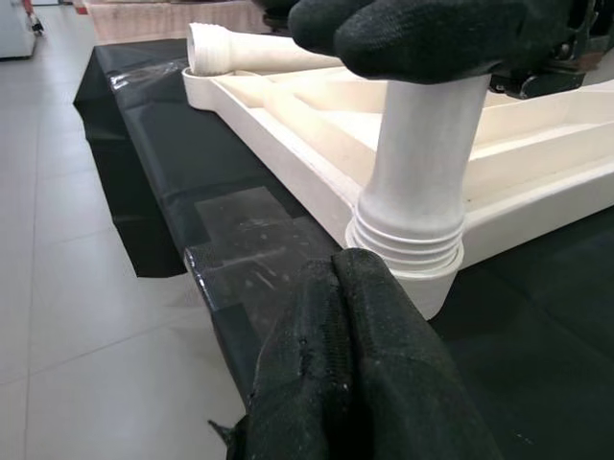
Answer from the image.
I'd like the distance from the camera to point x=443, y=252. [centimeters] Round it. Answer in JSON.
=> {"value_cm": 17}
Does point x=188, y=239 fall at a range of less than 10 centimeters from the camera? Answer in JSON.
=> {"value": false}
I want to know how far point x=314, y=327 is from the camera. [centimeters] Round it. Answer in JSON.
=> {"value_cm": 7}
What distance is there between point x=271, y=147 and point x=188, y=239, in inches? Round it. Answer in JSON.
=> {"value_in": 4}
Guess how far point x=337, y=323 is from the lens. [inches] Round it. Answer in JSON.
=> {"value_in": 3}
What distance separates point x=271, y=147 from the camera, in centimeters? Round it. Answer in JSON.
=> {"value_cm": 31}
